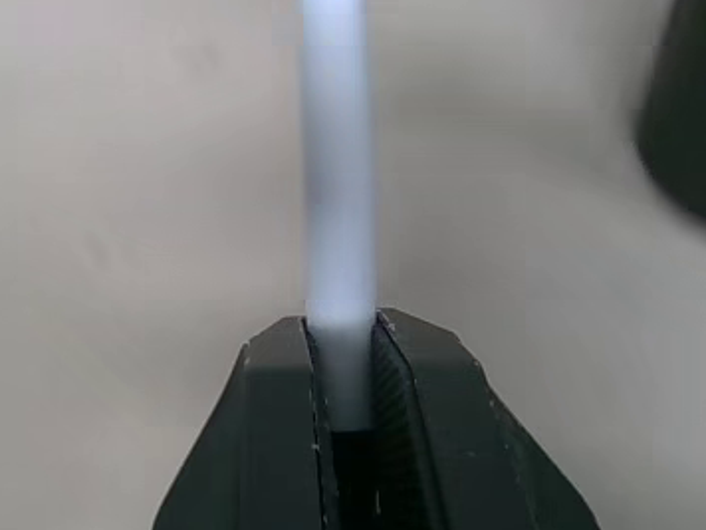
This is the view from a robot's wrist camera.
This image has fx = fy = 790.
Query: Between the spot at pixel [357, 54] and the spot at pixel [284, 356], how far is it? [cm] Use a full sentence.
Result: The direct distance between the spot at pixel [284, 356] and the spot at pixel [357, 54] works out to 4 centimeters.
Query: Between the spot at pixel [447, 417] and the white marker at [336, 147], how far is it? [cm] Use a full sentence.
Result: The direct distance between the white marker at [336, 147] and the spot at pixel [447, 417] works out to 3 centimeters.
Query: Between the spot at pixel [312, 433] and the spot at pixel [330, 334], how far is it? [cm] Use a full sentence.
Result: The direct distance between the spot at pixel [330, 334] and the spot at pixel [312, 433] works out to 2 centimeters.
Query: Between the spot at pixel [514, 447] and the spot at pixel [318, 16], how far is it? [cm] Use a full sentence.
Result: The direct distance between the spot at pixel [318, 16] and the spot at pixel [514, 447] works out to 5 centimeters.
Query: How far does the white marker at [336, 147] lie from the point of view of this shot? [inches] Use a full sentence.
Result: Measured from the camera, the white marker at [336, 147] is 4 inches away.
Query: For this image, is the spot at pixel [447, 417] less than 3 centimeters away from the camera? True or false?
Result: false
